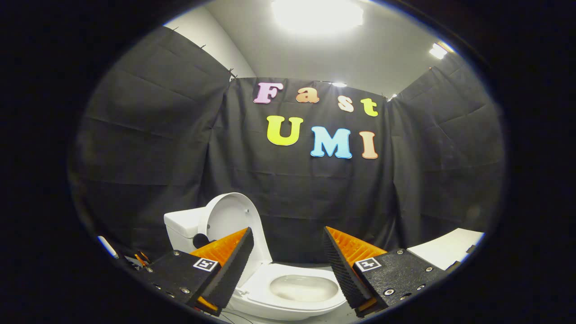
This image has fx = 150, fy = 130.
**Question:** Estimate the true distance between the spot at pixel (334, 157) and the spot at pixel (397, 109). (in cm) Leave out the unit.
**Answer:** 92.8

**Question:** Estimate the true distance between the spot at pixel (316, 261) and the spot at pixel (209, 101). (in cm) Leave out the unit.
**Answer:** 206.5

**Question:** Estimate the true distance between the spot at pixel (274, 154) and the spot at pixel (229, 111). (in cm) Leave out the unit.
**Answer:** 66.9

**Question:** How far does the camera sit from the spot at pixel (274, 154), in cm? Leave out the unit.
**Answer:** 123.6

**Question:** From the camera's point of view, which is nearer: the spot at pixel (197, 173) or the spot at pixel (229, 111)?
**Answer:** spot at pixel (197, 173)

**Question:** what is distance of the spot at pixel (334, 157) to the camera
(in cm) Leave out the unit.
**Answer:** 122.9

